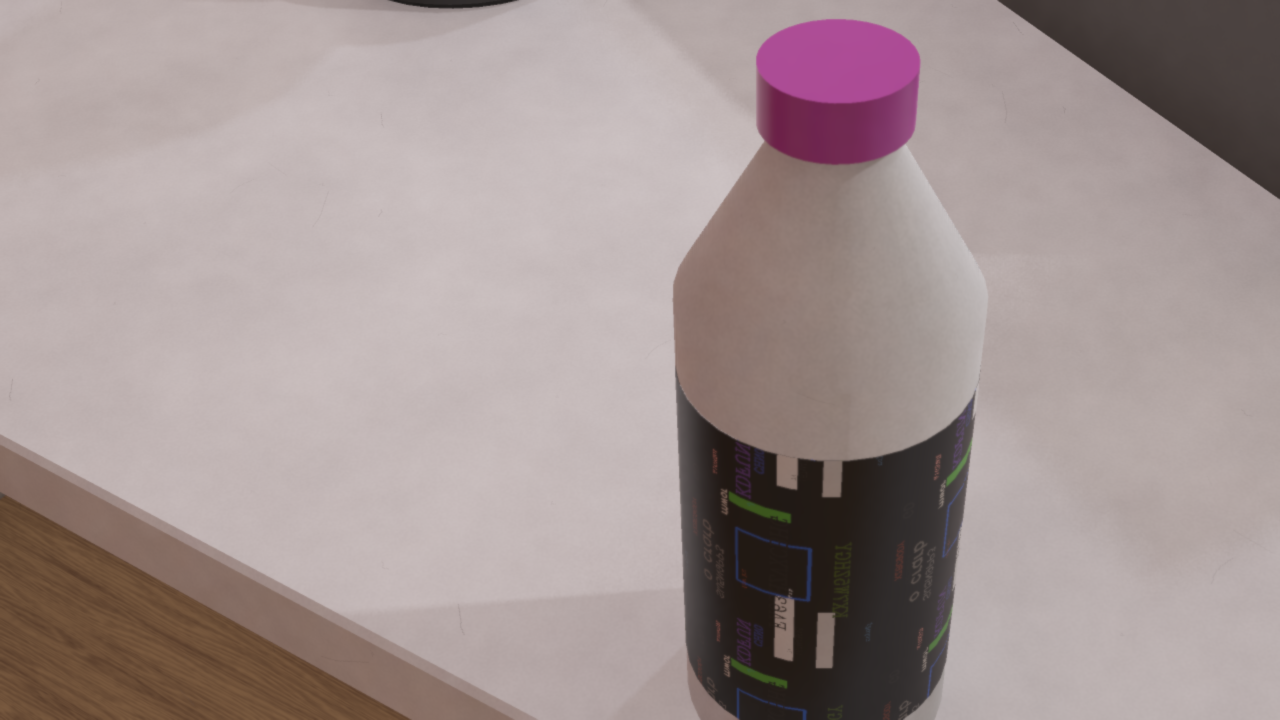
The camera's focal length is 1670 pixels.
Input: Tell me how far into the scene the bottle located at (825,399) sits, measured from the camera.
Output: The distance between the camera and the bottle located at (825,399) comes out to 31.8 centimeters.
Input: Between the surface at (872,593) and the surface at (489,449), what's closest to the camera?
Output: Comparing the surface at (872,593) and the surface at (489,449), the smaller distance from the camera belongs to the surface at (872,593).
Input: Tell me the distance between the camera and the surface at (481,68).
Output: From the lens, the surface at (481,68) is about 65.3 centimeters away.
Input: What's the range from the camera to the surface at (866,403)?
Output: From where the picture was taken, the surface at (866,403) is about 31.8 centimeters away.
